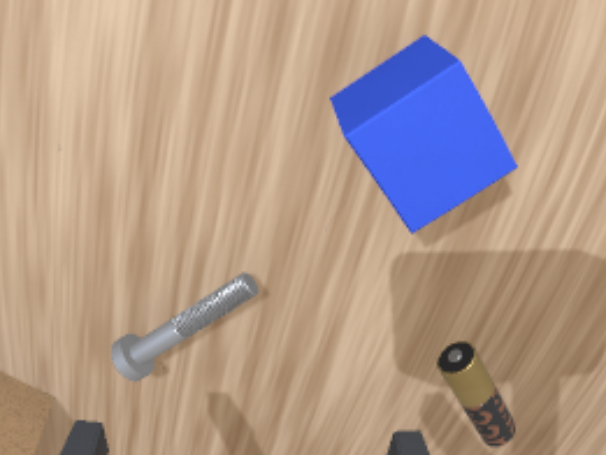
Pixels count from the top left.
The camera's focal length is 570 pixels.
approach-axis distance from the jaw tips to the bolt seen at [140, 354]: 2 inches.
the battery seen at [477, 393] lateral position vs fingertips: 3 inches to the right.
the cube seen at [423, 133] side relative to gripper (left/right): Right.
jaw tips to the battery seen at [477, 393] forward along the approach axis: 2 inches.
